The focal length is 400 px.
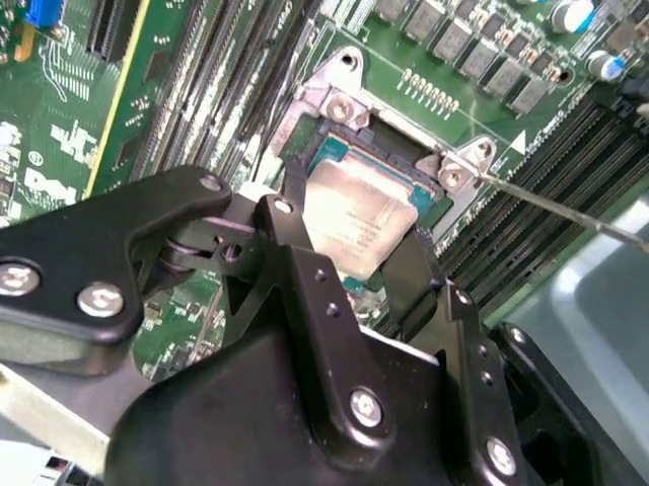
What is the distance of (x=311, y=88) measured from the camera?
0.131 metres

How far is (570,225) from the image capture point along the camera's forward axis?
0.154 metres

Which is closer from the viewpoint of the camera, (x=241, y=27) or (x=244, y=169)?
(x=241, y=27)

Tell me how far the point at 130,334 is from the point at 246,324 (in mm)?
38

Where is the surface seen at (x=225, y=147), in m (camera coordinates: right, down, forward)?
(-0.034, -0.033, 0.142)

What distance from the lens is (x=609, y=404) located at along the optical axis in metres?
0.129

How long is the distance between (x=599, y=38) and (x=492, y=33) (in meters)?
0.033

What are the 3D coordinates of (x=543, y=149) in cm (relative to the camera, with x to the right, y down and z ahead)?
(7.8, -3.2, 14.1)

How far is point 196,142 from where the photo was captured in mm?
140

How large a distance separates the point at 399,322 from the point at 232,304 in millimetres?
56

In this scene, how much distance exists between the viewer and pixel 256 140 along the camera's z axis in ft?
0.461

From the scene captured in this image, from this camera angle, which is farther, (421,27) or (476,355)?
(421,27)

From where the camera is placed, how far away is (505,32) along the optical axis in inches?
4.76

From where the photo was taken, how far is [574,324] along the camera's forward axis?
15.4cm

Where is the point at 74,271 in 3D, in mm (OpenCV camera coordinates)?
(-39, 5, 62)

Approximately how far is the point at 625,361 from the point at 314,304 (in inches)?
4.72

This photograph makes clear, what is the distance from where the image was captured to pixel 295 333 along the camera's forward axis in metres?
0.074

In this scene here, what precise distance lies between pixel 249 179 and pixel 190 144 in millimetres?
24

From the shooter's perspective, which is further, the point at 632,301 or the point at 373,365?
the point at 632,301

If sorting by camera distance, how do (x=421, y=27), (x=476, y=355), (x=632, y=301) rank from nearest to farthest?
(x=476, y=355) < (x=421, y=27) < (x=632, y=301)

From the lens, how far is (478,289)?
17.2 cm

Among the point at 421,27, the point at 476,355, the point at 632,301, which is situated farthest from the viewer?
the point at 632,301

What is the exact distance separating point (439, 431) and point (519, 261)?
11.1cm
